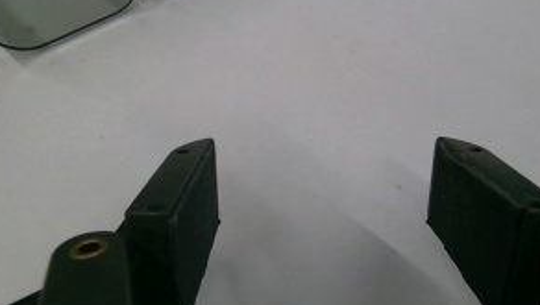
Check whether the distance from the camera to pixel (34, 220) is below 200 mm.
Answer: Yes
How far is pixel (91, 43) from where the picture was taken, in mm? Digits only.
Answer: 157
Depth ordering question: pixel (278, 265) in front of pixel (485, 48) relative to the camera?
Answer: Yes
